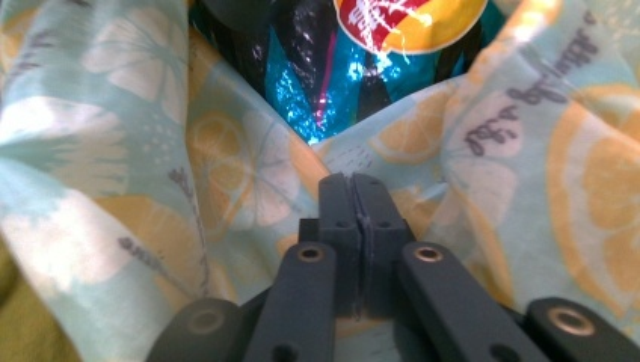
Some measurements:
In the actual world, pixel (132, 291) is how far from pixel (370, 85)? Answer in a sentence.
Answer:
Measured in 3D, the distance from pixel (132, 291) to pixel (370, 85) is 4.3 inches.
Camera distance of pixel (378, 312)? Answer in a sentence.
Answer:
The camera sees pixel (378, 312) at a depth of 3.1 inches.
If I'm looking through this camera, how far away is pixel (393, 21)? Answer in a sentence.
Answer:
From the lens, pixel (393, 21) is about 4.9 inches away.
What distance separates pixel (378, 312) from pixel (393, 21)? Answer in a sentence.
Answer:
A straight line from pixel (378, 312) to pixel (393, 21) would be 4.1 inches long.
Estimate how far from the lens pixel (375, 107) is. Answer in a sentence.
Answer:
Seen from the camera, pixel (375, 107) lies at a depth of 5.4 inches.
Roughly how far is pixel (375, 107) from pixel (331, 260) in the actual scene? Answer in a sentence.
Answer:
Going straight from pixel (375, 107) to pixel (331, 260) covers 3.4 inches.
closer one? pixel (132, 291) / pixel (370, 85)
Answer in a sentence.
Answer:
Comparing pixel (132, 291) and pixel (370, 85), the smaller distance from the camera belongs to pixel (132, 291).
So how far away from us is pixel (331, 260) in this picture? Answer in a sentence.
Answer:
Pixel (331, 260) is at a depth of 2.6 inches.
